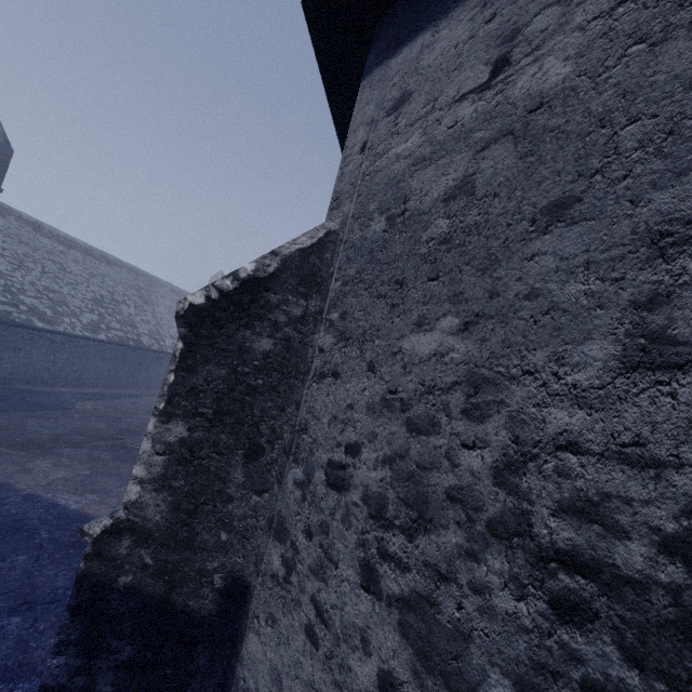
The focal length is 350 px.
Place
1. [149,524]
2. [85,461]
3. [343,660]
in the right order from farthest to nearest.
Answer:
[85,461], [149,524], [343,660]

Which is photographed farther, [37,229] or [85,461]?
[37,229]

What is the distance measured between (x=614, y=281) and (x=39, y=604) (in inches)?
276

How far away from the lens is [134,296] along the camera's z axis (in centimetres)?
2631

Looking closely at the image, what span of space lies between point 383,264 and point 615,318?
1.46 metres

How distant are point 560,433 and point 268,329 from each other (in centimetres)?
220

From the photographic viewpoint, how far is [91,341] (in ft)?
64.4

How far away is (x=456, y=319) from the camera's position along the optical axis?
1876mm

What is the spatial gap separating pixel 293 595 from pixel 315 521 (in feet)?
1.65

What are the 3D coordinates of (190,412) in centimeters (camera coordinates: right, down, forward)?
(-125, 53, 278)

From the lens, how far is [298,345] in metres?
2.95

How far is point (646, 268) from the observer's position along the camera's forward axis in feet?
4.24

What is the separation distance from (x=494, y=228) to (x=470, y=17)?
5.79 ft

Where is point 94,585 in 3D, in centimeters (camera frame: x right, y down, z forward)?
(-190, 181, 262)

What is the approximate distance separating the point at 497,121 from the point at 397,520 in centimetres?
231

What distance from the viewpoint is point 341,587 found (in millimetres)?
2021

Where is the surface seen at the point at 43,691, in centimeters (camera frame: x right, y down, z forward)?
(-220, 252, 252)

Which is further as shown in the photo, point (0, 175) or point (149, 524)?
point (0, 175)

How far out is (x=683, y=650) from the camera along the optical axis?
1.00 m

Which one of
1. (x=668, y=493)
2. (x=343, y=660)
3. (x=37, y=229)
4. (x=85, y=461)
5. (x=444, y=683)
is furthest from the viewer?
(x=37, y=229)

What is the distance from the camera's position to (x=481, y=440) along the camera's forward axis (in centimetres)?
160

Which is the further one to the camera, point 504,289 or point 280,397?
point 280,397

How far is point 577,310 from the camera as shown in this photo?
1433mm
